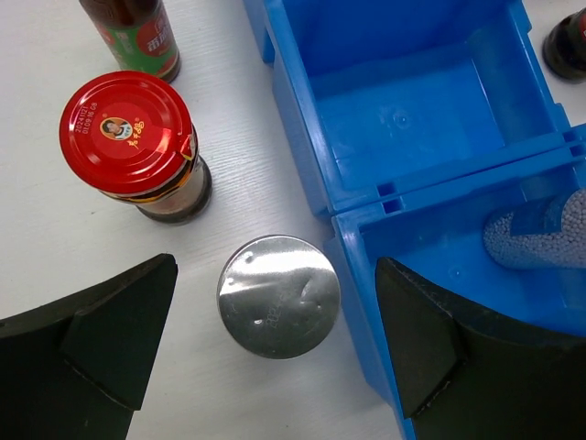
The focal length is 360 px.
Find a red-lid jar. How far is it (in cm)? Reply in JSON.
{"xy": [126, 132], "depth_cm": 18.0}
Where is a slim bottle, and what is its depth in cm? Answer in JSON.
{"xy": [133, 27], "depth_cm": 24.6}
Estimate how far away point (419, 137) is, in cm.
34.4
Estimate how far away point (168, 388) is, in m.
0.292
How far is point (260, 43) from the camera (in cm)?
31.9
